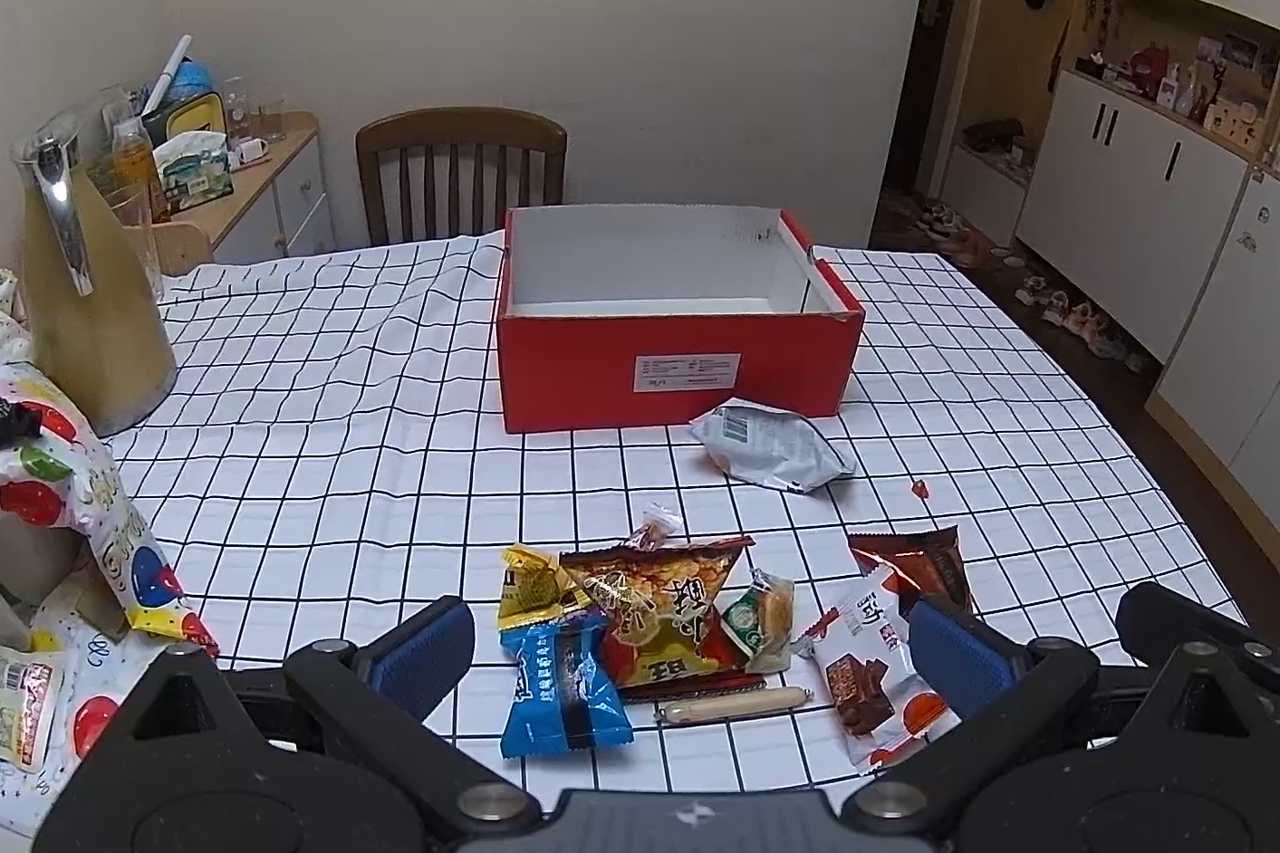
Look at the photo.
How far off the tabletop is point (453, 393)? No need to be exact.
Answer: 0cm
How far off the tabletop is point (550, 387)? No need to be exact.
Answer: 4cm
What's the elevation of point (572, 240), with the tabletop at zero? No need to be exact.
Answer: 7cm
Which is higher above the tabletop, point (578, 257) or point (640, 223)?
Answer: Point (640, 223)
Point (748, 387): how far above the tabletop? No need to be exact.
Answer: 4cm
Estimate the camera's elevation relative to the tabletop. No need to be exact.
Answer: 35cm
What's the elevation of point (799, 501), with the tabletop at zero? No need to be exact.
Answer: 0cm
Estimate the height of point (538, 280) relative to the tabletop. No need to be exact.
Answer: 3cm
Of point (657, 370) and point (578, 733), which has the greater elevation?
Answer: Point (657, 370)
